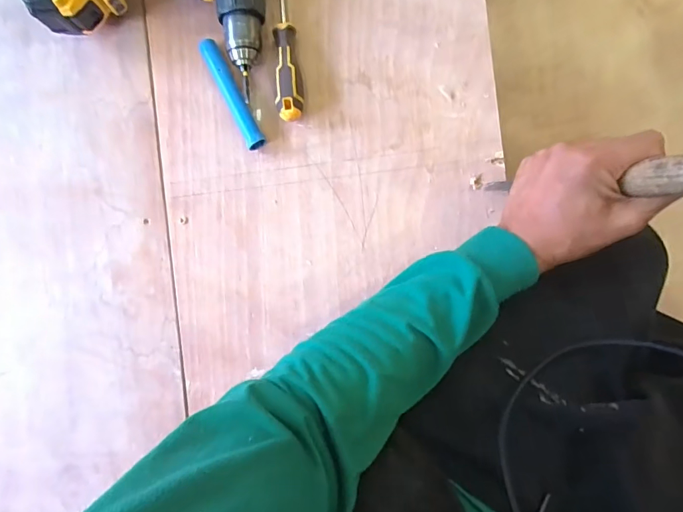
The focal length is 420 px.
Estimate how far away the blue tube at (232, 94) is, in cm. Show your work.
Edges: (204, 39), (258, 147)
Actual span: about 14.2 cm
Span in pixels = sqrt((258 - 204)^2 + (147 - 39)^2) = 121 px
Depth = focal length * actual span / span in pixels = 420 * 14.2 / 121 = 49.3 cm
